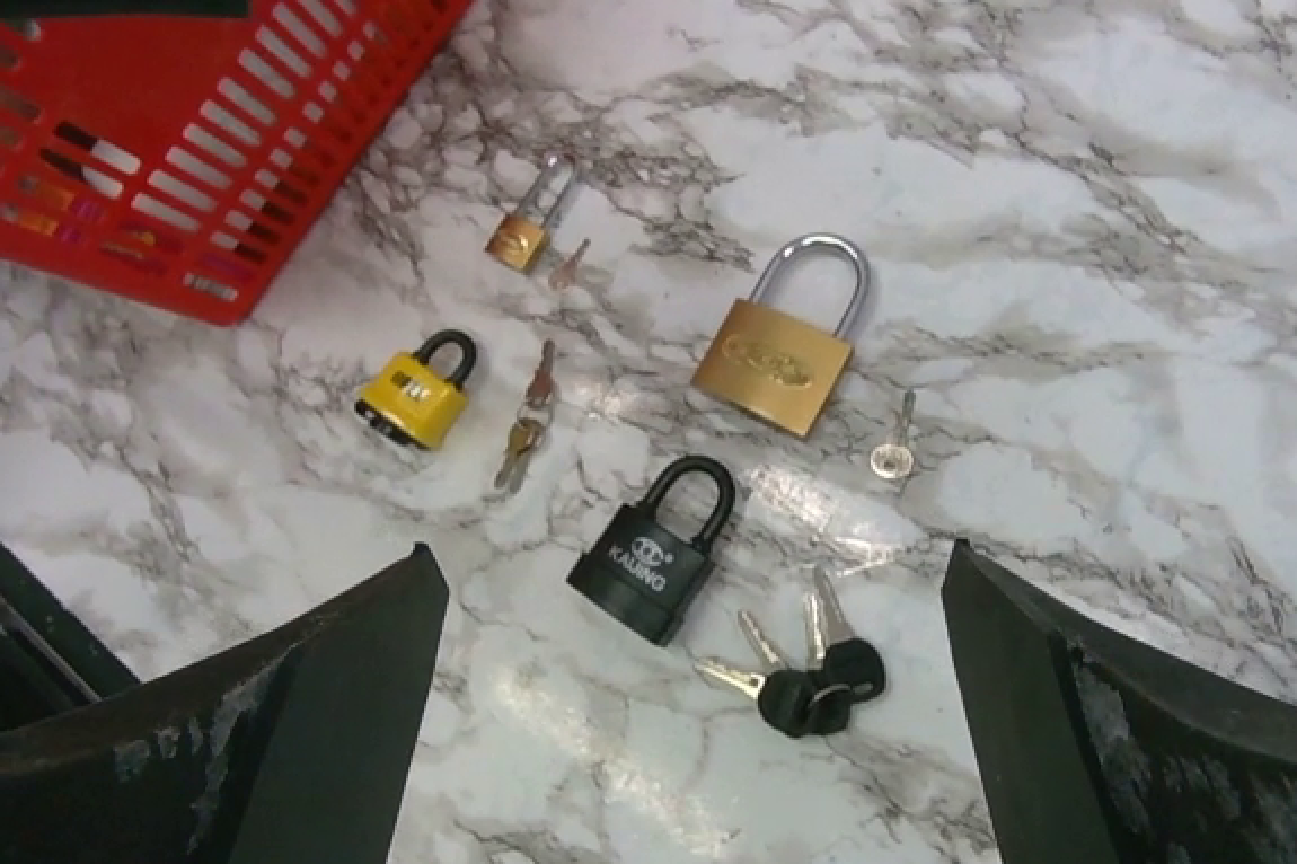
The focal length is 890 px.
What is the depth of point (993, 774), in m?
0.126
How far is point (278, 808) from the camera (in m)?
0.094
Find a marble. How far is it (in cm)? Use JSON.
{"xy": [1124, 147], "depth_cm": 42.4}
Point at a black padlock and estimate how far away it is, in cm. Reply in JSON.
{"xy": [639, 574], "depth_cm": 41.1}
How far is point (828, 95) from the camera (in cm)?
47.6
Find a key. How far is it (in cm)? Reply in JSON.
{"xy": [840, 655], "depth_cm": 39.4}
